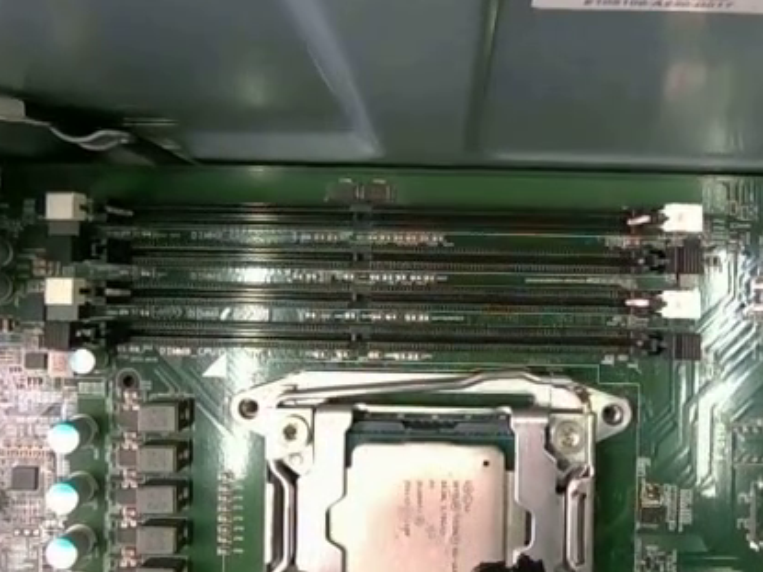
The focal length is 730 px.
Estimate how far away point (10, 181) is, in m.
0.188
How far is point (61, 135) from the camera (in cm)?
16.2
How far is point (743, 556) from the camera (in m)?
0.189
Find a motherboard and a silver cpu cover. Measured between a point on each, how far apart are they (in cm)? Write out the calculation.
Motherboard: pixel (210, 423), depth: about 18.8 cm
Silver cpu cover: pixel (394, 491), depth: about 18.1 cm
Gap across the image: about 5.1 cm
Depth gap = 18.8 - 18.1 = 0.7 cm
Total distance = sqrt(gap across the image^2 + depth gap^2) = sqrt(5.1^2 + 0.7^2) = 5.1 cm
